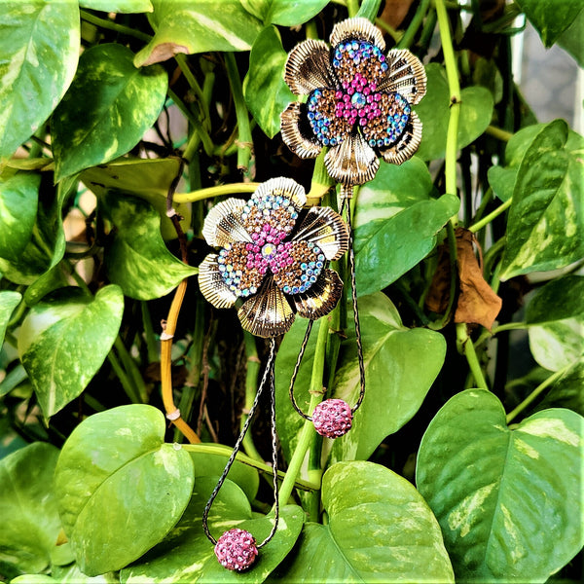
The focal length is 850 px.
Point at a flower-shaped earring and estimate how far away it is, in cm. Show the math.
Position in the image: (351, 137)
Opposite edges: (334, 435), (357, 18)
Size in the image = √((357 − 334)² + (435 − 18)²) = 418 px
Real size ≈ 10.1 cm
Depth = focal length × real size ÷ size in the image = 850 × 10.1 ÷ 418 = 20.5 cm
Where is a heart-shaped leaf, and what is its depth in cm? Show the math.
Position in the image: (504, 489)
Opposite edges: (465, 391), (539, 580)
Size in the image = √((539 − 465)² + (580 − 391)²) = 203 px
Real size ≈ 5.0 cm
Depth = focal length × real size ÷ size in the image = 850 × 5.0 ÷ 203 = 20.9 cm
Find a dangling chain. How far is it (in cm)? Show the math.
Position in the image: (237, 446)
Opposite edges: (216, 543), (274, 339)
Size in the image = √((274 − 216)² + (543 − 339)²) = 212 px
Real size ≈ 5.6 cm
Depth = focal length × real size ÷ size in the image = 850 × 5.6 ÷ 212 = 22.5 cm
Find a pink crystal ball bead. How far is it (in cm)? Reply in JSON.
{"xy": [237, 550], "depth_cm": 19.6}
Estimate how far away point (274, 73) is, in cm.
23.5
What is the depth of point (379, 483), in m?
0.206
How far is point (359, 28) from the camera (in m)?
0.202
